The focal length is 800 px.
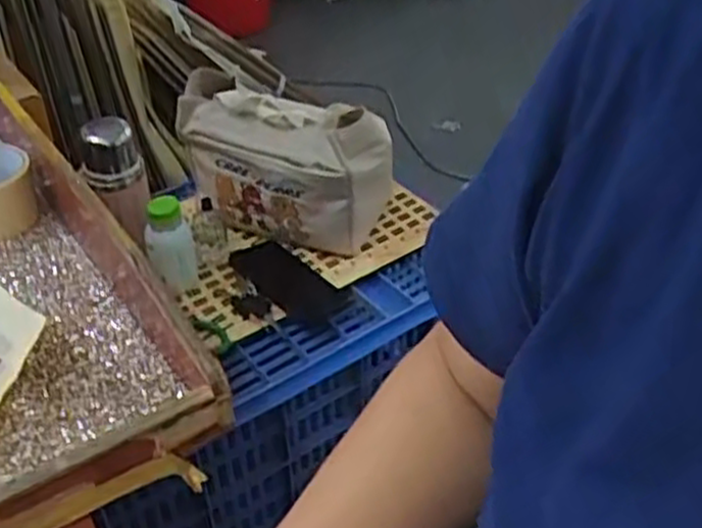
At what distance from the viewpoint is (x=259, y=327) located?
0.982 m

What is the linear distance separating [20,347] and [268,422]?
17.88 inches

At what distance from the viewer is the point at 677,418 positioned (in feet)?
0.771

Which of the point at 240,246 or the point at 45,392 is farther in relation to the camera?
the point at 240,246

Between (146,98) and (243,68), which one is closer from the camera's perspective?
(146,98)

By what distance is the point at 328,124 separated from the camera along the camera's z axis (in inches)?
40.53

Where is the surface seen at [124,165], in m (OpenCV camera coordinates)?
(-0.290, -0.126, 1.008)

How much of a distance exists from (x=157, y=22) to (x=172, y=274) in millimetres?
812

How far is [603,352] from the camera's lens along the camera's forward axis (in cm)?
25.8

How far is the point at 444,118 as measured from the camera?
2085 millimetres

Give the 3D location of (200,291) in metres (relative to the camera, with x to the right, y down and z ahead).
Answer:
(-0.197, 0.036, 1.033)

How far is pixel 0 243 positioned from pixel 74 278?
0.080 meters

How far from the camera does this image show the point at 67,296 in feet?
1.939

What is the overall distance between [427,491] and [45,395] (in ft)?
0.844

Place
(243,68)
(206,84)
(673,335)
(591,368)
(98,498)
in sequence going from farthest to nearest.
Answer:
(243,68)
(206,84)
(98,498)
(591,368)
(673,335)

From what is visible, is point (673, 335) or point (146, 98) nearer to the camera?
point (673, 335)

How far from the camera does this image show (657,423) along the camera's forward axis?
9.44 inches

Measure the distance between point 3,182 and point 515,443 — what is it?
0.499 metres

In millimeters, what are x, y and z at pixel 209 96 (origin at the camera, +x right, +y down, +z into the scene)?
(-180, -213, 1008)

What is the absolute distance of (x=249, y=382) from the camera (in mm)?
936

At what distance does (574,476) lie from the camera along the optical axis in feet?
0.861

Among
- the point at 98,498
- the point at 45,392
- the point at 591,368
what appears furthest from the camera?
the point at 45,392

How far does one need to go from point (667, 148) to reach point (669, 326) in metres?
0.053
